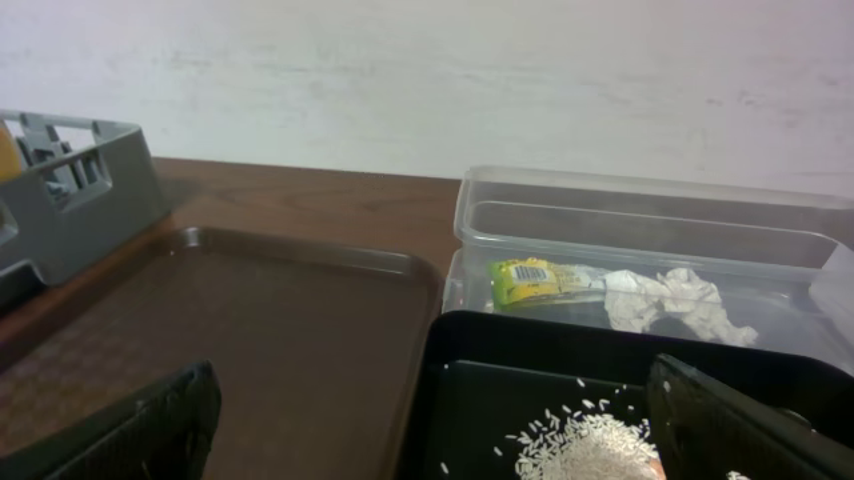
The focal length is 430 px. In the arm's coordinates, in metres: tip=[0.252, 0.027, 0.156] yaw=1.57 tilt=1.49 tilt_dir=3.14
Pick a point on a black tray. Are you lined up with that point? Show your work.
Black tray: at (505, 364)
Where the gripper would land, going straight down: below the image
Error right in the image ~ 0.061 m
Error up in the image ~ 0.167 m
Image right, in the arm's axes = (cos(yaw), sin(yaw)) = (cos(1.57), sin(1.57)) = (0.001, 1.000)
Image up, in the arm's axes = (-sin(yaw), cos(yaw)) = (-1.000, 0.001)
Move = error right * image right + error up * image up = 0.061 * (0.001, 1.000) + 0.167 * (-1.000, 0.001) = (-0.167, 0.061) m
Goal = tip + move = (0.252, 0.027) + (-0.167, 0.061) = (0.085, 0.088) m
Length of the move = sqrt((-0.167)**2 + 0.061**2) = 0.178 m
Lined up (within 0.02 m)? 0.178 >= 0.02, so no
